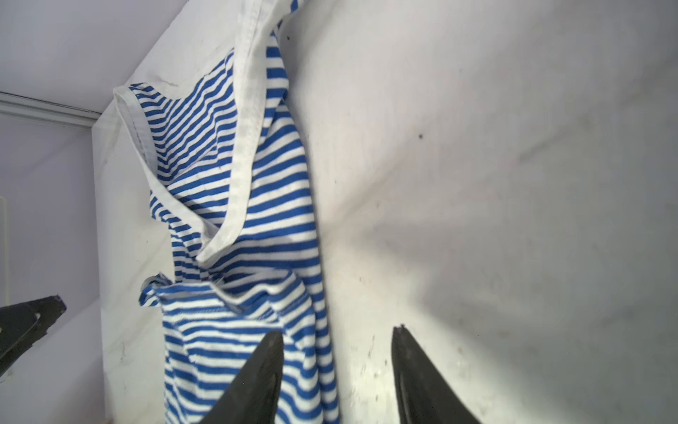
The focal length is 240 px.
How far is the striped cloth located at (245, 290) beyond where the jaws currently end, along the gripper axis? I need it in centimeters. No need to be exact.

About 5cm

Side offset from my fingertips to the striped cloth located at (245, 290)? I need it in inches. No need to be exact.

Left 2in

